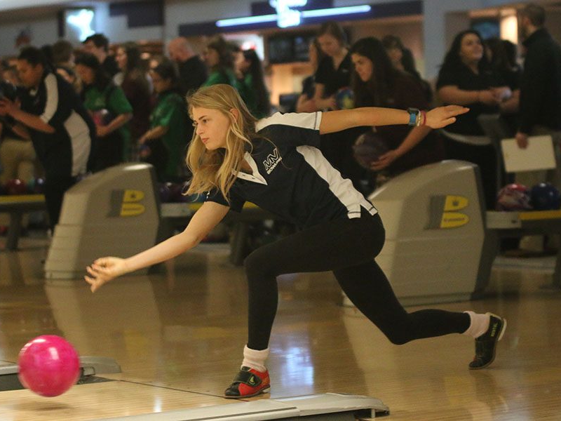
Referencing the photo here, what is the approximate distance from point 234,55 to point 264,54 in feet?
49.5

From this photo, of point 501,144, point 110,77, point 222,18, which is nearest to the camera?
point 501,144

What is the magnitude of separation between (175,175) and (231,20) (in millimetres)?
16677

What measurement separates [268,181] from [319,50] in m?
9.34

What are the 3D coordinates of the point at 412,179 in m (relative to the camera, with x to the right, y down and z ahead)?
(0.73, -0.17, 13.07)

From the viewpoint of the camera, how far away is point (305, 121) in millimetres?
8180

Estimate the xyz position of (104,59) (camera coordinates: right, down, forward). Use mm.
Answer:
(-1658, -1426, 22197)

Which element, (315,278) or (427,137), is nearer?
(427,137)

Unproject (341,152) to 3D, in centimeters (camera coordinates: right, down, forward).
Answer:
(43, -41, 1669)

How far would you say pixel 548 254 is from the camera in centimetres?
1813

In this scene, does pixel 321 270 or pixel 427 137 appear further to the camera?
pixel 427 137

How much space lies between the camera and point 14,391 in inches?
335

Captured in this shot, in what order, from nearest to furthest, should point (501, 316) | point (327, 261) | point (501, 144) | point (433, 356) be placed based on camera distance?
point (327, 261)
point (433, 356)
point (501, 316)
point (501, 144)

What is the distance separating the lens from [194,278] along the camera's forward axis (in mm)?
16639

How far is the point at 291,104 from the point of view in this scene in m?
24.6

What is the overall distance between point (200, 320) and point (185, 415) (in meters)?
5.56

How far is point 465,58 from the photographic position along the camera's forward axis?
16.2 meters

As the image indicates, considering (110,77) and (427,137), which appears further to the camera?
(110,77)

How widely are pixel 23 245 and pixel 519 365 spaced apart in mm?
13884

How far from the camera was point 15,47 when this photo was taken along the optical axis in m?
42.8

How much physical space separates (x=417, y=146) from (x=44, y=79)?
4.05 metres

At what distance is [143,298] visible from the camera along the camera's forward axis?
568 inches

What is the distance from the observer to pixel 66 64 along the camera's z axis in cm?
2176
